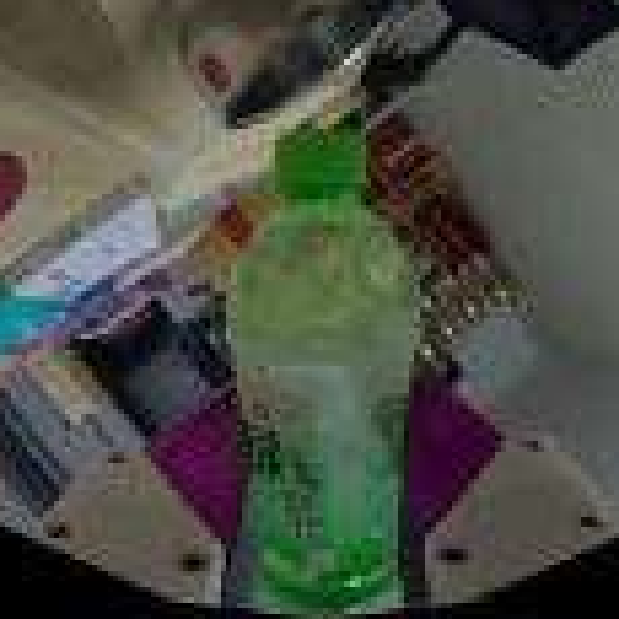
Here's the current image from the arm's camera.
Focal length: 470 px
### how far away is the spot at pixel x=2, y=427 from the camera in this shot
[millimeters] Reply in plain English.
In camera coordinates, the spot at pixel x=2, y=427 has a depth of 3322 mm.

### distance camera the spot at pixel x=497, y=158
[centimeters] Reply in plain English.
The spot at pixel x=497, y=158 appears at a camera distance of 240.2 cm.

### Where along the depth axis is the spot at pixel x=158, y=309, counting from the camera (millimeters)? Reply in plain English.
The distance between the lens and the spot at pixel x=158, y=309 is 3486 mm.

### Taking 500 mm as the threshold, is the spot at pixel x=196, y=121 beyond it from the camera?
no

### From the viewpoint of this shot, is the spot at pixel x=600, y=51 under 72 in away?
yes

